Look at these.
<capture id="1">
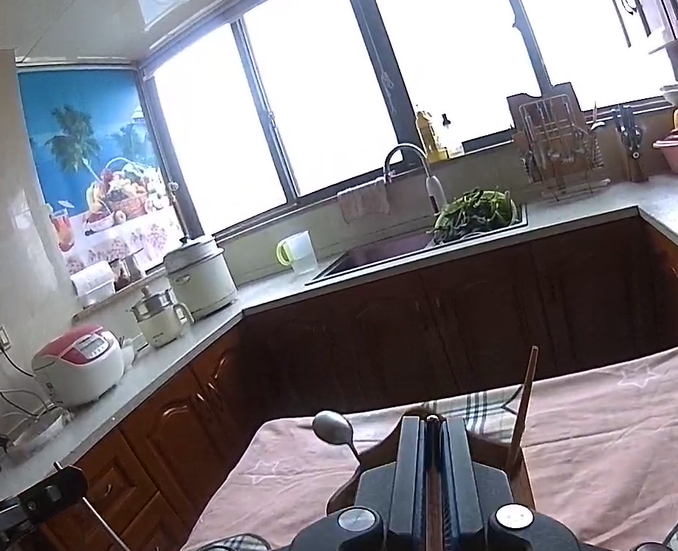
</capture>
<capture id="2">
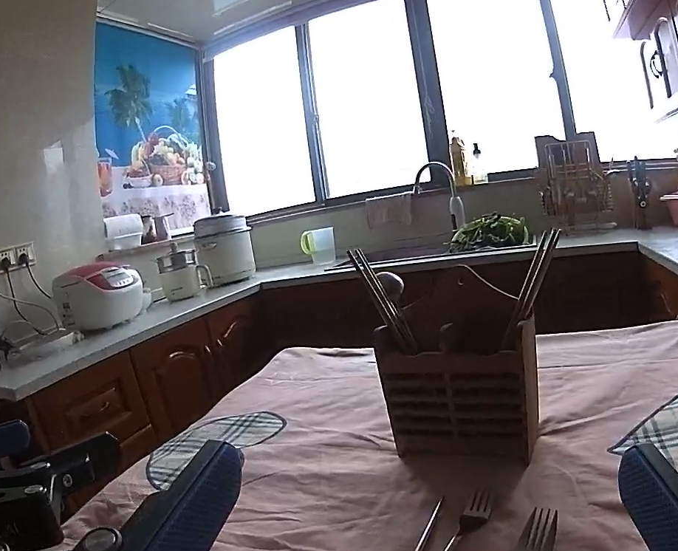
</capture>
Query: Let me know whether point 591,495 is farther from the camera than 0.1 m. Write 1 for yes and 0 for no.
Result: 1
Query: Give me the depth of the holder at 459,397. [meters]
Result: around 0.40 m
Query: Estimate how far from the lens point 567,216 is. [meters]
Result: around 1.65 m
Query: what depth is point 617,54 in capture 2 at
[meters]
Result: around 1.73 m
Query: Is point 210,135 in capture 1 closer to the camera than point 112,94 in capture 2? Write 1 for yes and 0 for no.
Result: 0
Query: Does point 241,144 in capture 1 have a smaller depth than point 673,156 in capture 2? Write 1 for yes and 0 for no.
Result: 0
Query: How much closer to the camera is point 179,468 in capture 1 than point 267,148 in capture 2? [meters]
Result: 1.34 m
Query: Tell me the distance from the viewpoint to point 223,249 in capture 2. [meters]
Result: around 1.93 m
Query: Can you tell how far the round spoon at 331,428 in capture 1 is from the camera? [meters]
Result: around 0.37 m
